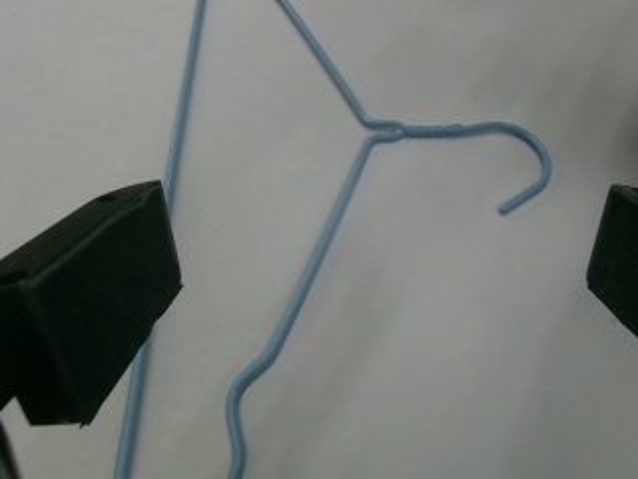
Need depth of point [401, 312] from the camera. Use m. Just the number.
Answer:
0.186
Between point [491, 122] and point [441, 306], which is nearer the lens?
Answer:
point [441, 306]
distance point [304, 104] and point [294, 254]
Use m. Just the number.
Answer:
0.095
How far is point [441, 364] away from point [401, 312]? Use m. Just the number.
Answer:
0.027
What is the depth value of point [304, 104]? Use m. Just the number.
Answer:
0.246
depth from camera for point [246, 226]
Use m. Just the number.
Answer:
0.206
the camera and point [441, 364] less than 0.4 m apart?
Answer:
Yep.
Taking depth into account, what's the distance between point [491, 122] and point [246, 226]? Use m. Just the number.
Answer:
0.152
